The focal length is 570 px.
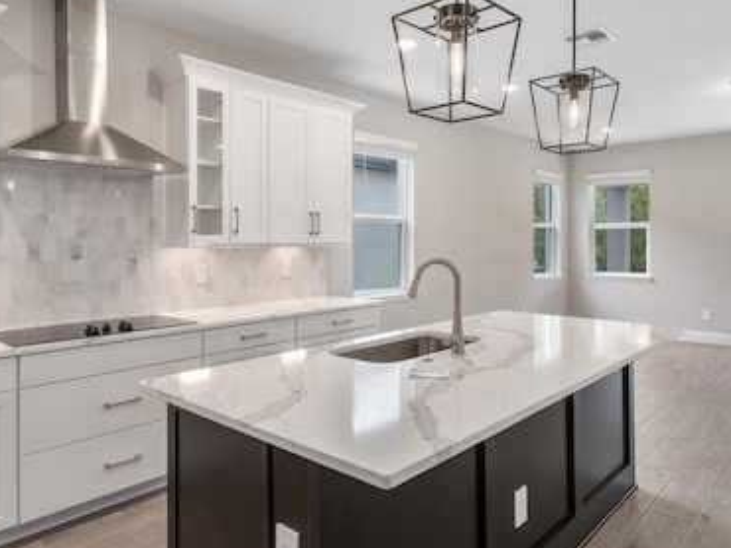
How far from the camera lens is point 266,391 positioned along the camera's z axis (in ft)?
5.85

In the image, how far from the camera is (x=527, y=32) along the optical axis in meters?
3.54

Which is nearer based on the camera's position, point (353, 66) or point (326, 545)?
point (326, 545)

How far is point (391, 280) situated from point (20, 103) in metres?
3.31

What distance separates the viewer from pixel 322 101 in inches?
160

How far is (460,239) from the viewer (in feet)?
19.7

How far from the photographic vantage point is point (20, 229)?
3059 mm

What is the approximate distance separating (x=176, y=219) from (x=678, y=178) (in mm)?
6332

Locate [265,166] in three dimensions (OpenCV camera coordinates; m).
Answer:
(-0.65, -0.71, 3.73)

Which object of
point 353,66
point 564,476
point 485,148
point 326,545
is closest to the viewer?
point 326,545

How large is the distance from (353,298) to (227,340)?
146cm

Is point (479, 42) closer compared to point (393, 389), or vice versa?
point (393, 389)

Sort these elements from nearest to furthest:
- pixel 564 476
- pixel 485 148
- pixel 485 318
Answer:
1. pixel 564 476
2. pixel 485 318
3. pixel 485 148

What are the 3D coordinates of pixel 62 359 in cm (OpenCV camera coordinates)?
(-139, 39, 271)

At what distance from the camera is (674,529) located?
267 cm

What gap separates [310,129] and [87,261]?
5.49ft

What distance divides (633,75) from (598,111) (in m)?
0.88

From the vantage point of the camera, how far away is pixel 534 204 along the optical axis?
24.2ft

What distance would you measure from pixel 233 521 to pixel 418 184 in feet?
13.8

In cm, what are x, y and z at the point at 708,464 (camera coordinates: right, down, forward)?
(203, 112, 337)

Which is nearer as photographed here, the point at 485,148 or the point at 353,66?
the point at 353,66

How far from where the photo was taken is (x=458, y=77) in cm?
174

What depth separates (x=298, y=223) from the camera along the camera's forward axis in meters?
3.97
